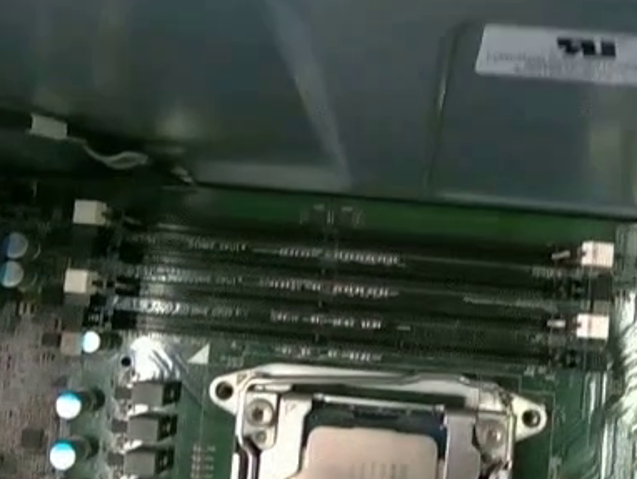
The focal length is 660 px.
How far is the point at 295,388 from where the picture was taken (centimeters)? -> Estimated at 20.0 cm.
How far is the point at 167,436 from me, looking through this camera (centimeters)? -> 20.3 cm or so.
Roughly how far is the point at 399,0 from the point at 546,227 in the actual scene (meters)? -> About 0.128 m, straight-line.
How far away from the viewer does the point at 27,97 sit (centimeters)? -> The camera is 15.6 cm from the point at 27,97.
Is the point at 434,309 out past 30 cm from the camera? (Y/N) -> N
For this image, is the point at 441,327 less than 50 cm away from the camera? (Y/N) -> Y
